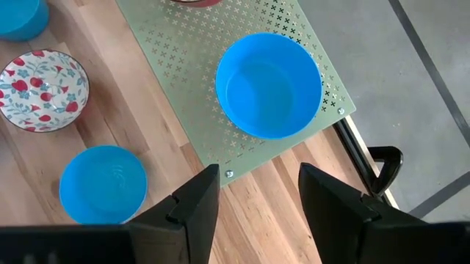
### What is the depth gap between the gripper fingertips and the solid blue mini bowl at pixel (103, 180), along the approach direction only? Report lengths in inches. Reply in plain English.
The gripper's remaining advance to be level with the solid blue mini bowl at pixel (103, 180) is 9.1 in.

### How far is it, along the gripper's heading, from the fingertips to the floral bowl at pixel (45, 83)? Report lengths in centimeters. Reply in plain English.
The approach-axis offset between the TCP and the floral bowl at pixel (45, 83) is 28.0 cm.

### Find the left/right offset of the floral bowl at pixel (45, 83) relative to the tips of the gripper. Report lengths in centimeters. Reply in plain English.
The sideways correction needed to align the end effector with the floral bowl at pixel (45, 83) is 31.9 cm left.

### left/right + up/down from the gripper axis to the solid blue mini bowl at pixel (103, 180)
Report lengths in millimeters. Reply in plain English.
The alignment correction needed for the solid blue mini bowl at pixel (103, 180) in the end effector's frame is 228 mm left and 151 mm down.

